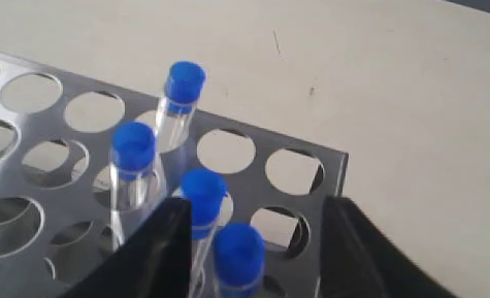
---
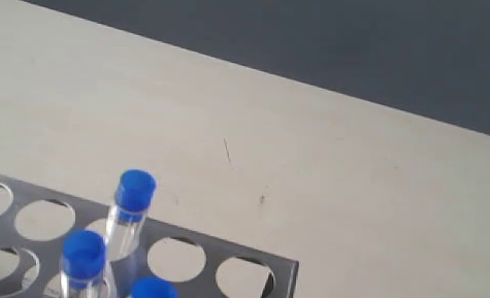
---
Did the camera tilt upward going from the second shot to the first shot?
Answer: No
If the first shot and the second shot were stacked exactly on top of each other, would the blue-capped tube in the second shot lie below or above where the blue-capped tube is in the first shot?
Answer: Below
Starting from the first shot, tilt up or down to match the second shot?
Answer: Up
